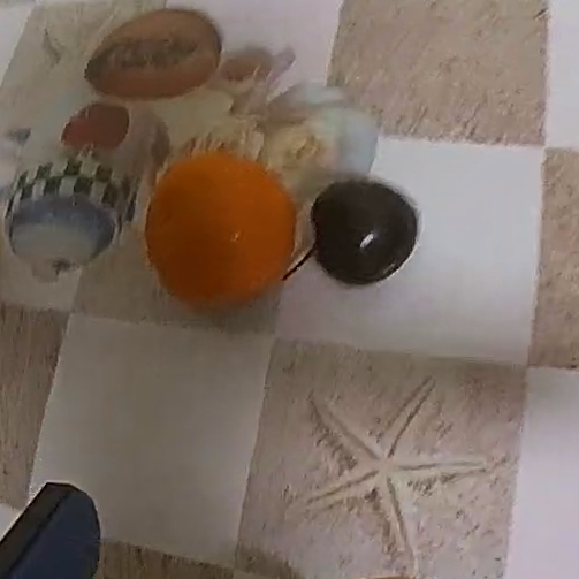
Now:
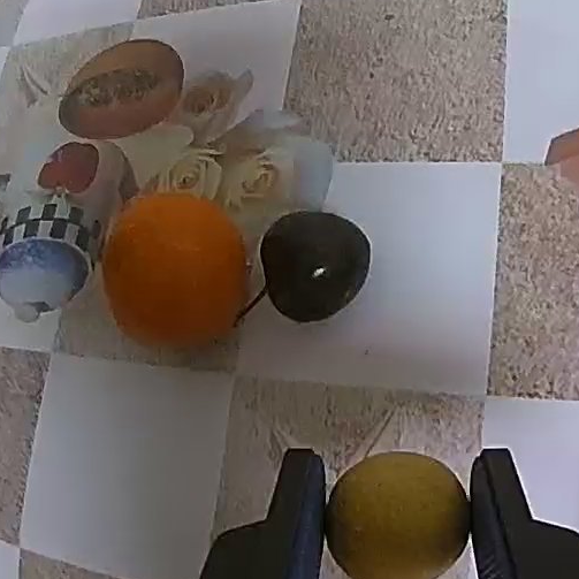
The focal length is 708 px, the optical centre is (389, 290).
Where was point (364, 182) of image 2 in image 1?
[408, 158]
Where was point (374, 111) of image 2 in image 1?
[419, 92]
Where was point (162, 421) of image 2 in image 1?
[193, 384]
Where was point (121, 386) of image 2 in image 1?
[148, 347]
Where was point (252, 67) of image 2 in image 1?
[293, 43]
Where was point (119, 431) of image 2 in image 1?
[144, 393]
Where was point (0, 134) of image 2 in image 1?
[19, 91]
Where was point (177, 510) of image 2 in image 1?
[206, 475]
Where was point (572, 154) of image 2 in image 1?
out of view
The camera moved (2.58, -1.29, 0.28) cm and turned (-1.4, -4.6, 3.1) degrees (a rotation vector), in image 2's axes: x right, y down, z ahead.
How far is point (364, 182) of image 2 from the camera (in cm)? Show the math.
Same point in image 1: (408, 158)
Lens distortion: small
With the camera's turn undone = (408, 158) rotated by (1.4, 4.6, -3.1) degrees = (458, 137)
Disparity in x = 458 − 364 = 94 px
Pixels from centre = 458 − 389 = 69 px
Depth = (focal length × move right − pixels from centre × move ahead) / disparity = (708 × 2.58 − 69 × 0.28) / 94 = (1826.64 − 19.32) / 94 = 1807.32 / 94 = 19.2 cm
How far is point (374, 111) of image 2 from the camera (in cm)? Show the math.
Same point in image 1: (419, 92)
Lens distortion: too large to triangulate
Depth ≈ 19.7 cm
